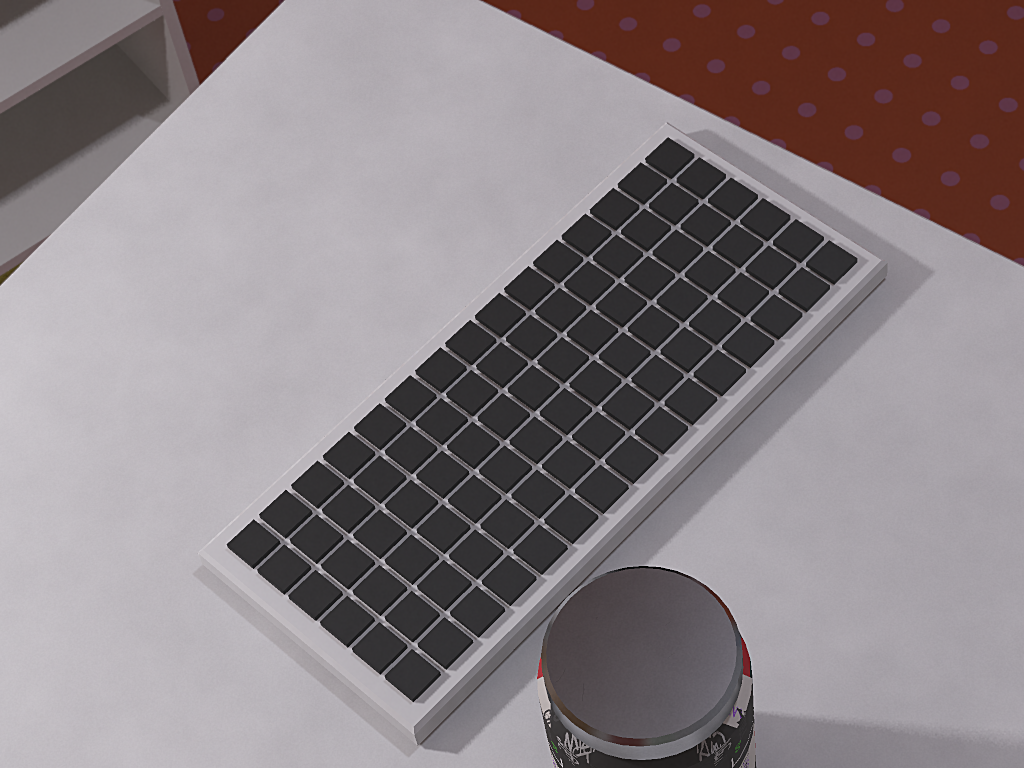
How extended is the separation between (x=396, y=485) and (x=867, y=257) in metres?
0.233

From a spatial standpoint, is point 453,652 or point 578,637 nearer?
point 578,637

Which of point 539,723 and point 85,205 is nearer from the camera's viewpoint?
point 539,723

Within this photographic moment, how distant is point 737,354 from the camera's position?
40.35 inches

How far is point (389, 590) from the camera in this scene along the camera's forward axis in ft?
3.208

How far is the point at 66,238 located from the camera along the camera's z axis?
44.15 inches

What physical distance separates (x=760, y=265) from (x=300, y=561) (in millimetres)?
243

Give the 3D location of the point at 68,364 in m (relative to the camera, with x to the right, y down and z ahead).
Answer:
(-0.202, -0.009, 1.080)

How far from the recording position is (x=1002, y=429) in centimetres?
101.0

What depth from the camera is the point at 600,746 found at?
82.6 centimetres

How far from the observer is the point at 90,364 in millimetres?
1079

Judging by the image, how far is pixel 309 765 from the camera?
3.137 feet

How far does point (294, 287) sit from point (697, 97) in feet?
3.773

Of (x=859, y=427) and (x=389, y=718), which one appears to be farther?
(x=859, y=427)

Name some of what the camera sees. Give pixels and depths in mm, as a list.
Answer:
- keyboard (540, 427): 1014 mm

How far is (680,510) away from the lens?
3.295 ft

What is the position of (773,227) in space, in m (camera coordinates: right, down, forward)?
(0.117, -0.070, 1.061)

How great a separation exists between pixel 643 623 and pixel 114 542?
285 millimetres
